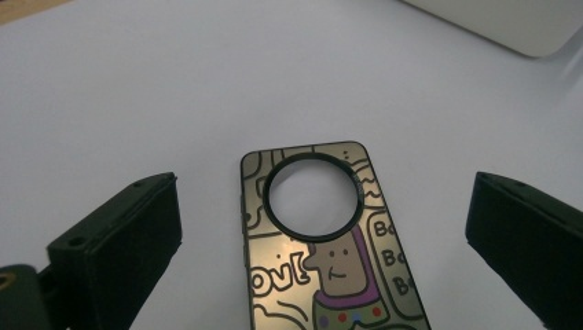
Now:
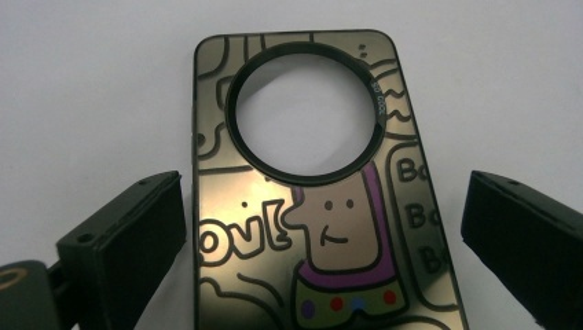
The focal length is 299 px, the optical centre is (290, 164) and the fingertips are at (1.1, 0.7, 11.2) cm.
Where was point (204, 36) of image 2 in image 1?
[246, 152]
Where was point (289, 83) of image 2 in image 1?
[300, 178]
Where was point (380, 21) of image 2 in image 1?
[356, 134]
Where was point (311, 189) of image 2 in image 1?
[319, 244]
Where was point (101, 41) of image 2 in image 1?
[179, 159]
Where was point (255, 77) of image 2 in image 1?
[278, 176]
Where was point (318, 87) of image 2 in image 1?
[319, 179]
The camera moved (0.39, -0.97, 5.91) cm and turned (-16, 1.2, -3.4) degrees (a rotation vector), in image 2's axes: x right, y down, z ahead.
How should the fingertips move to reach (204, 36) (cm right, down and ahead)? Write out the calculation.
Same point in image 1: (246, 152)
Lens distortion: small
Without the rotation = (246, 152) rotated by (16, -1.2, 3.4) degrees = (240, 62)
Parallax in x = 240 - 204 = 36 px
Pixels from centre = 240 - 290 = -50 px
Depth = (focal length · move right - pixels from centre · move ahead) / parallax = (299 · 0.39 - (-50) · 5.91) / 36 = (116.61 - (-295.5)) / 36 = 412.11 / 36 = 11.4 cm
Right of the camera = (x - centre x) · depth / focal length = (204 - 290) · 11.4 / 299 = -3.3 cm
Down from the camera = (y - centre y) · depth / focal length = (36 - 164) · 11.4 / 299 = -4.9 cm
Offset = (right, down, depth) - fingertips = (-3.3, -4.9, 11.4) - (1.1, 0.7, 11.2) = (-4.4, -5.6, 0.2) cm
If I closed now, would that point be between the fingertips? no
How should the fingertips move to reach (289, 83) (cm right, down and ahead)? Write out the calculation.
Same point in image 1: (300, 178)
Lens distortion: small, but the parallax is too slight for a reliable depth
Depth by eye ≈ 11.9 cm
Right of the camera = (x - centre x) · depth / focal length = (289 - 290) · 11.9 / 299 = 0.0 cm
Down from the camera = (y - centre y) · depth / focal length = (83 - 164) · 11.9 / 299 = -3.2 cm
Offset = (right, down, depth) - fingertips = (0.0, -3.2, 11.9) - (1.1, 0.7, 11.2) = (-1.1, -3.9, 0.7) cm
If I closed now, would that point be between the fingertips? no
